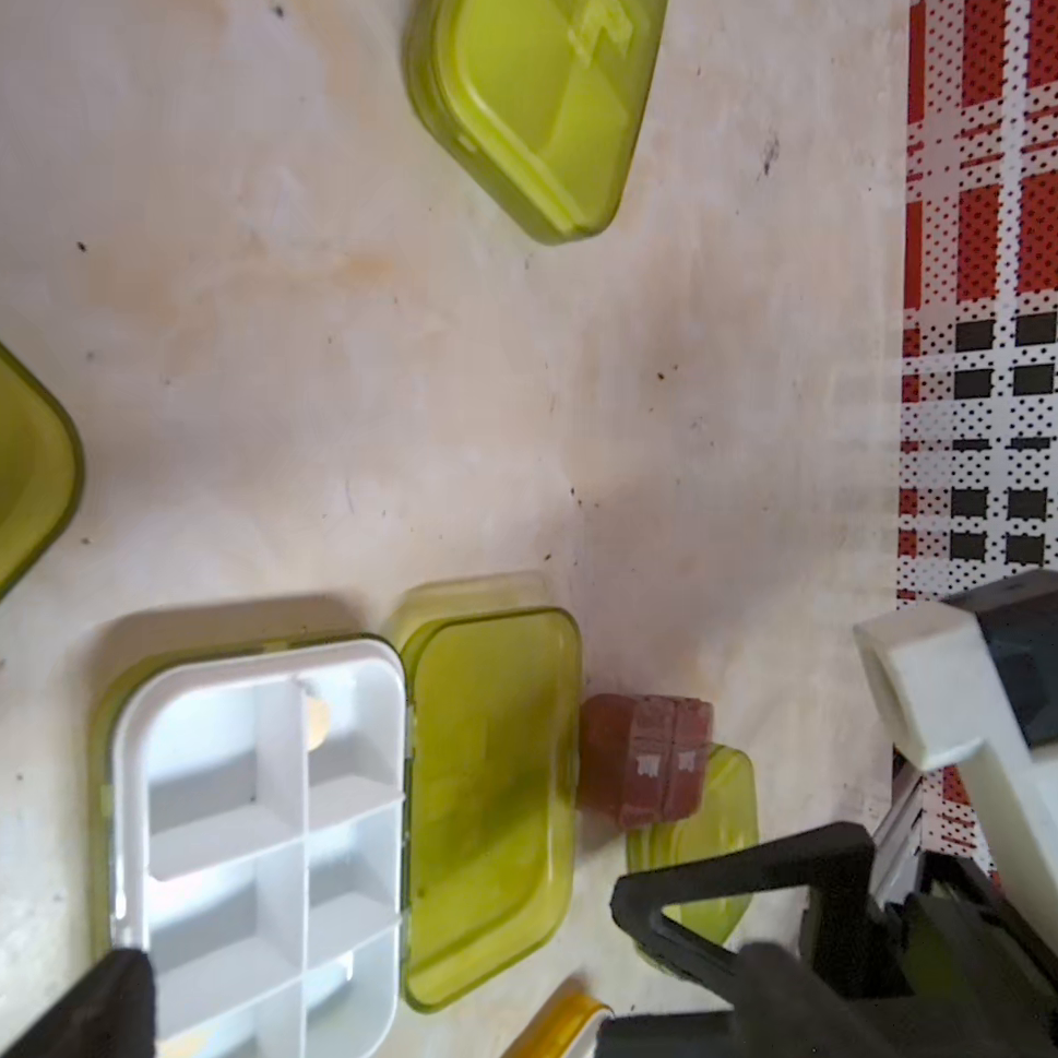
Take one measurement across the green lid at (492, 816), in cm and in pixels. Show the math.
True size ≈ 10.0 cm
Opposite edges: (492, 616), (493, 974)
Apparent size = √((493 − 492)² + (974 − 616)²) = 358 px
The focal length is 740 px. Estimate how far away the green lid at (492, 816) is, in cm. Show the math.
Depth = focal length × true size ÷ apparent size = 740 × 10.0 ÷ 358 = 20.7 cm
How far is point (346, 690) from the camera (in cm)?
16.5
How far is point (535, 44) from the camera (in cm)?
17.6
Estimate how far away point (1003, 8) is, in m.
0.453
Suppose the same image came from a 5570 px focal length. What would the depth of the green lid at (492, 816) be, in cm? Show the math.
Depth = focal length × true size ÷ apparent size = 5570 × 10.0 ÷ 358 = 155.6 cm
